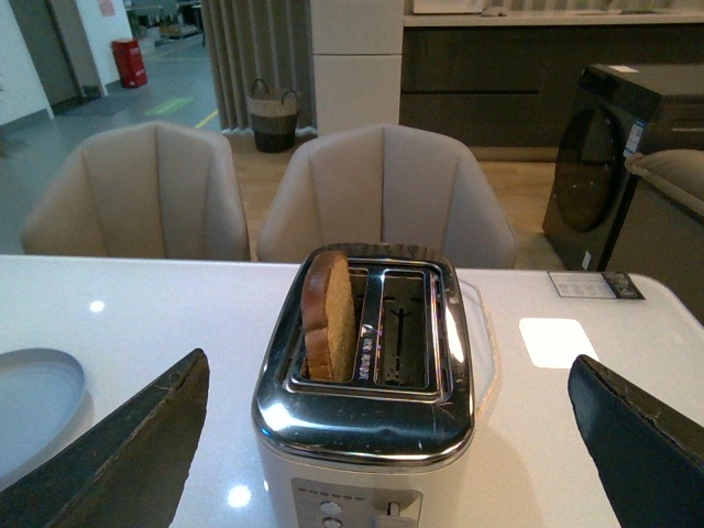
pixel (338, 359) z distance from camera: 35 cm
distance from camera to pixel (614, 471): 9 cm
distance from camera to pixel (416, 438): 27 cm
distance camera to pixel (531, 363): 58 cm
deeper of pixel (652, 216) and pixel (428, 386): pixel (652, 216)
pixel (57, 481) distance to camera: 6 cm
